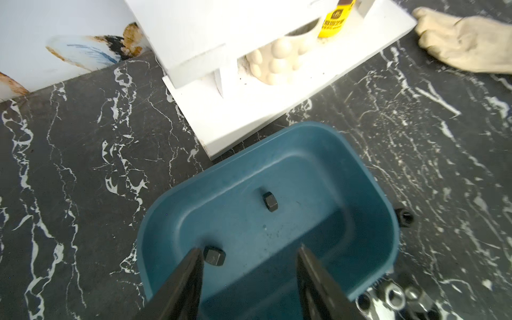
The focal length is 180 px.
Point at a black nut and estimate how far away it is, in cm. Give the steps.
Pixel: (271, 202)
Edge pixels: (265, 193), (275, 209)
Apparent size = √((275 − 265)² + (209 − 193)²) = 19 px
Real size ≈ 2.3 cm
Depth = focal length × real size / apparent size = 180 × 2.3 / 19 = 21.8 cm
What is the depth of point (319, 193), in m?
0.252
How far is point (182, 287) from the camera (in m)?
0.066
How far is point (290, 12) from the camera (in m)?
0.132
